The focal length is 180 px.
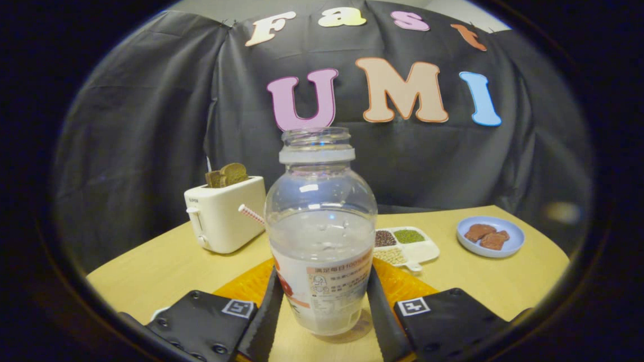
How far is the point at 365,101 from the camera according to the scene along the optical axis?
0.583 m

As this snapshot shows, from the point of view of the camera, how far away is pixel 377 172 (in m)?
0.626

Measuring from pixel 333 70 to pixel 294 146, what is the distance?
0.679 m

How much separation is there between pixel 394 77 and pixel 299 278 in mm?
721

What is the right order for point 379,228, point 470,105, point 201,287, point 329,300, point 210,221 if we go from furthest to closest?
1. point 470,105
2. point 379,228
3. point 210,221
4. point 201,287
5. point 329,300

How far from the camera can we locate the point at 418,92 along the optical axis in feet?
1.716

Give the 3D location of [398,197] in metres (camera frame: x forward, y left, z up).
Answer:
(0.623, -0.278, -0.069)

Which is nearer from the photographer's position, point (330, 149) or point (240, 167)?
point (330, 149)

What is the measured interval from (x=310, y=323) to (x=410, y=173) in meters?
0.608

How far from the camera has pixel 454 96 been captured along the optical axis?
48.5 centimetres

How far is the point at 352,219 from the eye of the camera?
0.089 metres

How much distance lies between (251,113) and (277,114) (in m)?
0.131

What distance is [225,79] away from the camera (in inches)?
27.66

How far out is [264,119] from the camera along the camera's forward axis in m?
0.701

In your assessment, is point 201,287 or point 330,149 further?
point 201,287

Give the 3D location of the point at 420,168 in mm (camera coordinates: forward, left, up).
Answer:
(579, -343, 54)

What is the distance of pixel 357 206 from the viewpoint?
9.2 cm

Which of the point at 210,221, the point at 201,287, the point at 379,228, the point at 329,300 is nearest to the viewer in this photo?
the point at 329,300

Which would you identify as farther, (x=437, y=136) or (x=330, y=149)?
(x=437, y=136)

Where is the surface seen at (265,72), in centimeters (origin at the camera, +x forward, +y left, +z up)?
(65.8, 25.8, 56.0)

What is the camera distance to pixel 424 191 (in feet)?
1.937

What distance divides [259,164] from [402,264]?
67.7 cm

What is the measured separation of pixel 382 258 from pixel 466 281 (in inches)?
6.53
